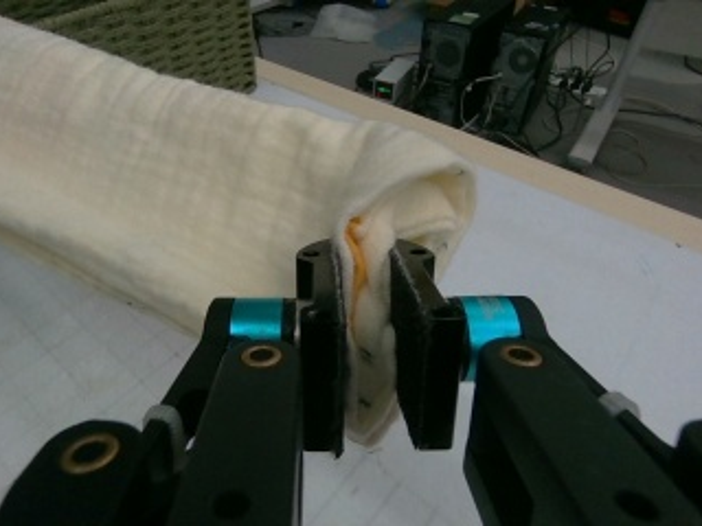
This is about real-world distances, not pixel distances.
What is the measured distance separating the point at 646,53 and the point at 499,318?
8.943 ft

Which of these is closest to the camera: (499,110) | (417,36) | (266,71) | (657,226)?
(657,226)

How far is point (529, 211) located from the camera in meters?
0.372

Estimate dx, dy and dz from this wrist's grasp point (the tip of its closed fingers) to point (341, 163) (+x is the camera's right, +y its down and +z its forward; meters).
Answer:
(-0.002, -0.031, 0.005)

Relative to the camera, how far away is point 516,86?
160.2cm

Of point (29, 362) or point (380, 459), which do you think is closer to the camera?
point (380, 459)

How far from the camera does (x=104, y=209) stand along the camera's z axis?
0.441ft

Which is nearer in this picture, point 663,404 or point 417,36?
point 663,404

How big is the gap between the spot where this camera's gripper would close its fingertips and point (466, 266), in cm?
22.8

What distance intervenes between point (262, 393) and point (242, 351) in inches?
0.40

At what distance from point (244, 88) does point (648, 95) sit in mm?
2009

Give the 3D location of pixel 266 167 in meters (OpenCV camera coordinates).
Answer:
(-0.022, -0.025, 0.124)

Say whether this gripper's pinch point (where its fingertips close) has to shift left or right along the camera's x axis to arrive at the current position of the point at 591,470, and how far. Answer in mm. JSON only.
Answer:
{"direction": "right", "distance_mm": 25}

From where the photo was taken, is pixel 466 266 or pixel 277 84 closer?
pixel 466 266

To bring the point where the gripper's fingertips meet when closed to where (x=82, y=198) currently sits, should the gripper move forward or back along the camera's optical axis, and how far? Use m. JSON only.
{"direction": "forward", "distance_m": 0.025}

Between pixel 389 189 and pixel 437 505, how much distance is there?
0.172 metres

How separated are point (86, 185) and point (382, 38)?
2515 millimetres

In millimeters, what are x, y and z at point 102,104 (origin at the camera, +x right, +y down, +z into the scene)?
(-80, -51, 146)

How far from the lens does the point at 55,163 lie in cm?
14.4

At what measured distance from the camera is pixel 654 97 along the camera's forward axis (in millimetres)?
1957

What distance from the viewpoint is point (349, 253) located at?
3.89 inches

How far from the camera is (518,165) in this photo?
1.455 feet

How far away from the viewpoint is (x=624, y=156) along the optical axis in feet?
5.397

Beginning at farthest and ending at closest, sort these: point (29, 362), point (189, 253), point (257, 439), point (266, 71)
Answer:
point (266, 71) → point (29, 362) → point (189, 253) → point (257, 439)

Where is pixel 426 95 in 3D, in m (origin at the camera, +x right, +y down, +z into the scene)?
(0.259, -0.584, 1.682)

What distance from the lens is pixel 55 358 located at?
0.852 feet

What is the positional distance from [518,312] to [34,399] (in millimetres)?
261
